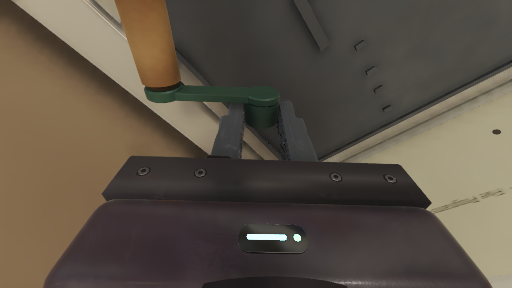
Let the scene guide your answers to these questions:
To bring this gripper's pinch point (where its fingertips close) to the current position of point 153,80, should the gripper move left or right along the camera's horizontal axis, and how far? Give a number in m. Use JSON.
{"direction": "left", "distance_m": 0.070}

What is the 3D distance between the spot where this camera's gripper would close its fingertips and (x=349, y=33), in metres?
0.132

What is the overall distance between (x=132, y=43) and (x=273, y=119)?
0.100 m

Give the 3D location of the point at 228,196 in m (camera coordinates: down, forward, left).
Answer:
(0.017, 0.064, 0.009)

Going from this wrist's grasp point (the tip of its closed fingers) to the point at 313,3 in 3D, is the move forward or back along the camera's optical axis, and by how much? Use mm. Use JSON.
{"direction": "forward", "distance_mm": 24}

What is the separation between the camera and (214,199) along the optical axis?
0.065m

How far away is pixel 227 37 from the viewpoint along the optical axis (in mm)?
204

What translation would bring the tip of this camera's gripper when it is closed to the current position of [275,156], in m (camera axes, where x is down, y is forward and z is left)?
(0.049, 0.159, -0.028)

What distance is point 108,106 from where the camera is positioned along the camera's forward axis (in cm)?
25.7

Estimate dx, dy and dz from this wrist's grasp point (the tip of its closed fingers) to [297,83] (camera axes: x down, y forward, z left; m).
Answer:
(-0.044, 0.073, -0.046)

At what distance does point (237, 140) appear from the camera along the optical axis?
11.0 cm

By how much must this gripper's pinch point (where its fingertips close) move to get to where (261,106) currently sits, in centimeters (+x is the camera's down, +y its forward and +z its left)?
(0.2, -2.4, 0.0)

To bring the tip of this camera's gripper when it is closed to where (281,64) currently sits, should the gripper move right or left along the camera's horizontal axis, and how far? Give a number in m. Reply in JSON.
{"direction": "right", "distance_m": 0.025}

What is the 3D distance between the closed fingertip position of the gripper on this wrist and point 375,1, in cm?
15.4

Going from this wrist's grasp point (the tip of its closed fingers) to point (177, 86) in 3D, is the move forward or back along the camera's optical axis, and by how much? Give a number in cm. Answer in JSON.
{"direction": "back", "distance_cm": 2.0}

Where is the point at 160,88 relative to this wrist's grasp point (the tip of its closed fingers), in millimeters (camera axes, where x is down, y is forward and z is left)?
(-9, -30, 68)

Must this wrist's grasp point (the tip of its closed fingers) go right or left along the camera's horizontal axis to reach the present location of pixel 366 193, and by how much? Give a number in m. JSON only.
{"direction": "right", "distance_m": 0.034}

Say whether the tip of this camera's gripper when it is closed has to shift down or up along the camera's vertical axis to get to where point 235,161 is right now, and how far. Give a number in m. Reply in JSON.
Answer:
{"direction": "down", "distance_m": 0.036}
